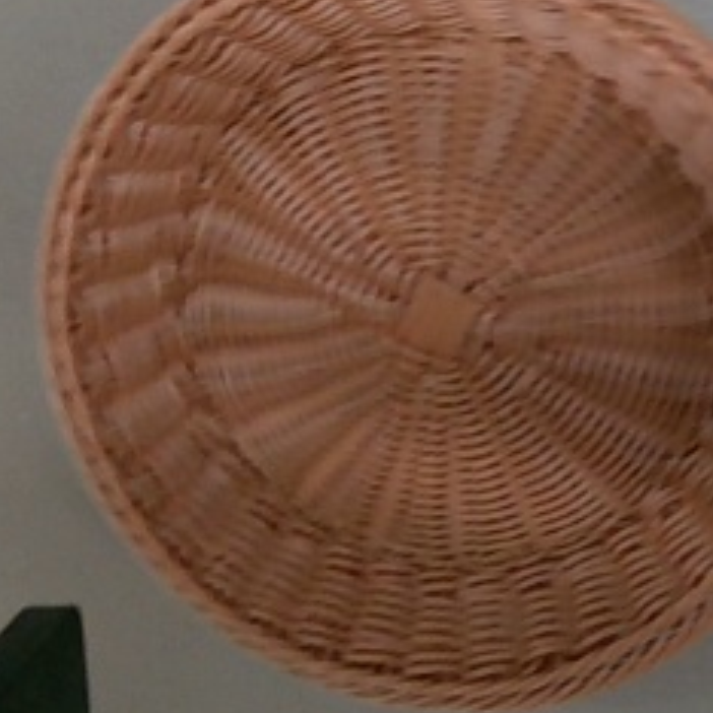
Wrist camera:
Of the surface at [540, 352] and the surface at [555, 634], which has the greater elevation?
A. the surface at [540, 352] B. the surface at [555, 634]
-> B
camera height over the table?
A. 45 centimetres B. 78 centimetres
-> A
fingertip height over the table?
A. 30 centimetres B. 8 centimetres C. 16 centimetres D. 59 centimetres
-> A
